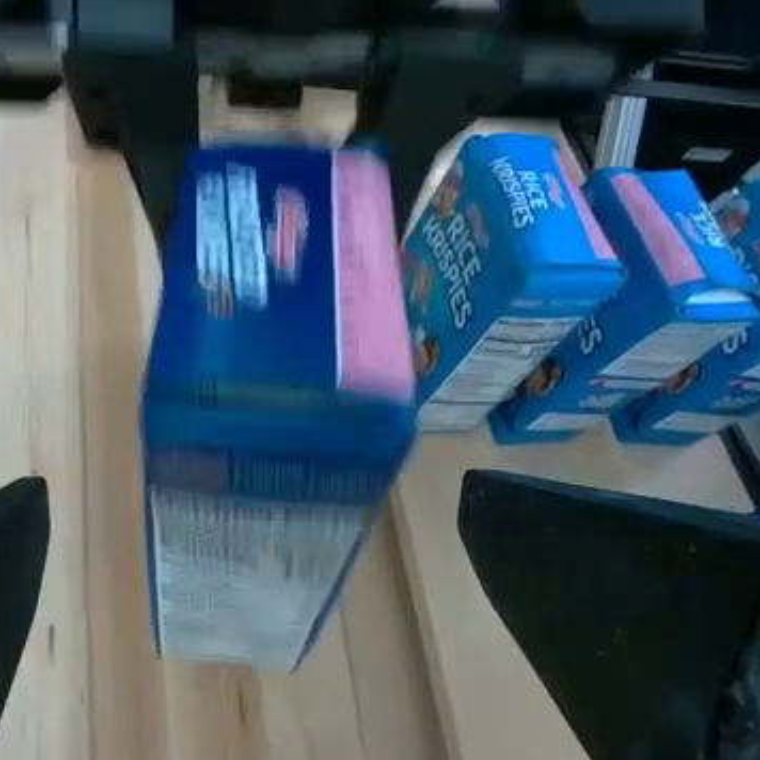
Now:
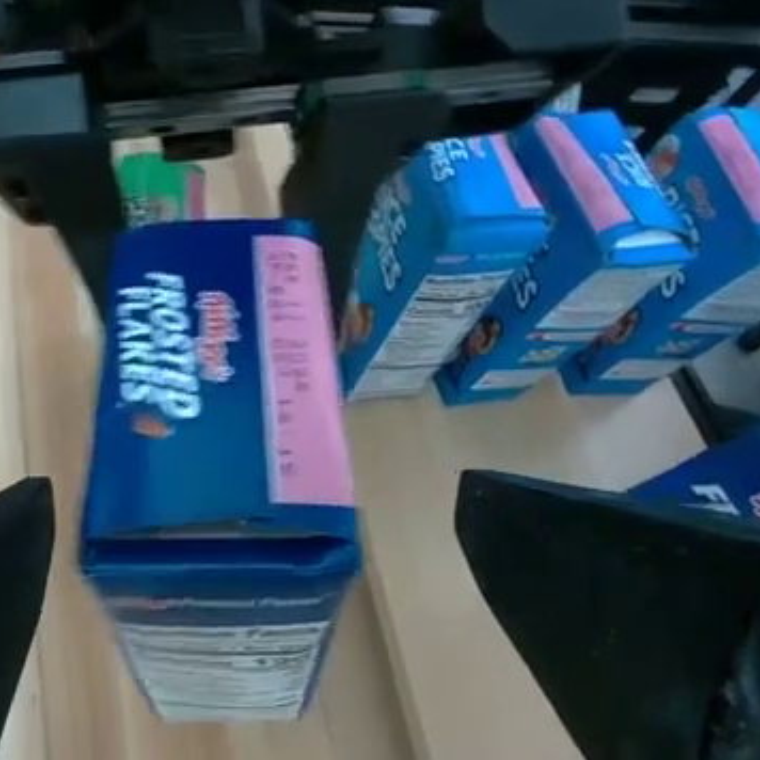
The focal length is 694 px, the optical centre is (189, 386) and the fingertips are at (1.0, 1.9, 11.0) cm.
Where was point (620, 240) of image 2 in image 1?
[692, 295]
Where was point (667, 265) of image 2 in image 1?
[734, 323]
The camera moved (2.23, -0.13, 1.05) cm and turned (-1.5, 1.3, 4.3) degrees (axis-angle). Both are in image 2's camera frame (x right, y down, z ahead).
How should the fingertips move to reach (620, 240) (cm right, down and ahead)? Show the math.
In image 1: (692, 295)
Lens distortion: small
Without the rotation = (692, 295) rotated by (1.5, -1.3, -4.3) degrees = (662, 242)
Parallax in x = 662 - 620 = 42 px
Pixels from centre = 662 - 189 = 473 px
Depth = (focal length * move right - pixels from centre * move ahead) / parallax = (694 * 2.23 - 473 * 1.05) / 42 = (1547.62 - 496.65) / 42 = 1050.97 / 42 = 25.0 cm
Right of the camera ~ 15.7 cm
Down from the camera ~ -5.3 cm
From the fingertips = (right, down, depth) - fingertips = (15.7, -5.3, 25.0) - (1.0, 1.9, 11.0) = (14.7, -7.2, 14.0) cm
Would the fingertips close on that exact spot? no
